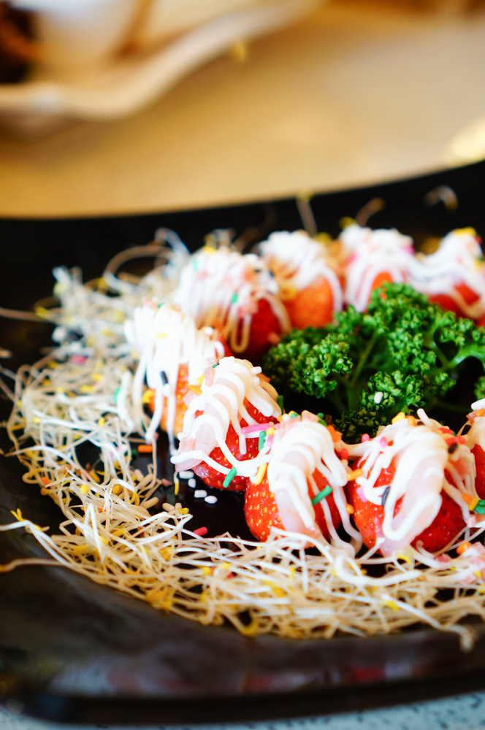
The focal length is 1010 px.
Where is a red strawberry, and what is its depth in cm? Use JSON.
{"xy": [376, 517], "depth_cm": 26.0}
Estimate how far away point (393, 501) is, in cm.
25.5
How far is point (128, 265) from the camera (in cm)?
38.2
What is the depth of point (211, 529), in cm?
27.6
